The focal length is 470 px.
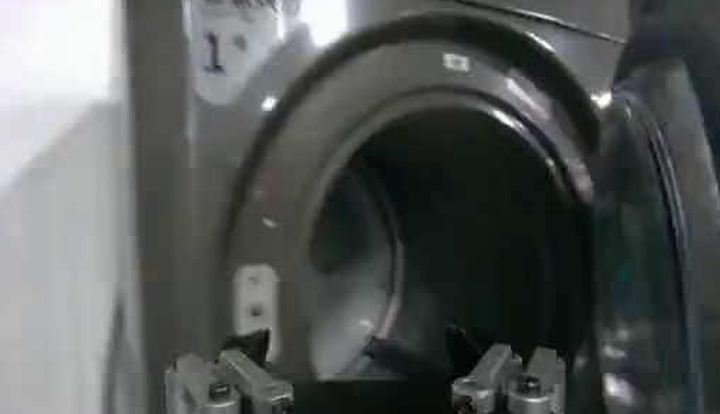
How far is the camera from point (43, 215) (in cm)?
94.3

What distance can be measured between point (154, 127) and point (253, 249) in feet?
0.425

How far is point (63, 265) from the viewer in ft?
3.108

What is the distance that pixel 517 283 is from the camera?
2.050ft

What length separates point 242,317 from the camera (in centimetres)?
39.3

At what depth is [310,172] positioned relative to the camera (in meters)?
0.435

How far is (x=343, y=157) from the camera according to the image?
17.84 inches

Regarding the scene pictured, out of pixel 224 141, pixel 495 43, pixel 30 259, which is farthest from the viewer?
pixel 30 259

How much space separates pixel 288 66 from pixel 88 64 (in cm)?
83.5

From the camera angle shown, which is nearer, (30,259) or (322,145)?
(322,145)

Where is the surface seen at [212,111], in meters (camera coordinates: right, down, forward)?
(-0.121, -0.078, 0.385)

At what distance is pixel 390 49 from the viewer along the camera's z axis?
1.542ft

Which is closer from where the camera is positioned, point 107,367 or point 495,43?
point 495,43

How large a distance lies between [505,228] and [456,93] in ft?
0.670

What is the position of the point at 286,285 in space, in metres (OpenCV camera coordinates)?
(-0.066, 0.070, 0.416)

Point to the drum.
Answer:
(456, 263)

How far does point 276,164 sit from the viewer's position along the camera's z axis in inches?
16.40

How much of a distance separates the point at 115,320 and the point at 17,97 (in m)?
0.509
